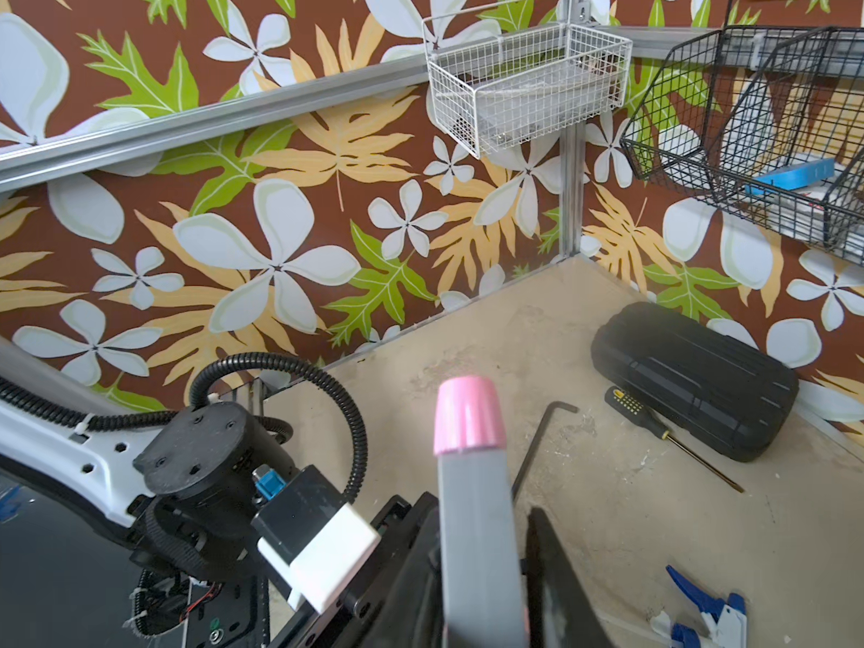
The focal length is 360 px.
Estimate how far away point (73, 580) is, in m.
0.476
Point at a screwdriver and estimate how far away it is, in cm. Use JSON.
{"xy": [627, 406], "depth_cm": 52.3}
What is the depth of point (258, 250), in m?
0.582
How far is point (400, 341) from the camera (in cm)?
72.2
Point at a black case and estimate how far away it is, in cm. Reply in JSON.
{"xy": [696, 374], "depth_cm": 48.9}
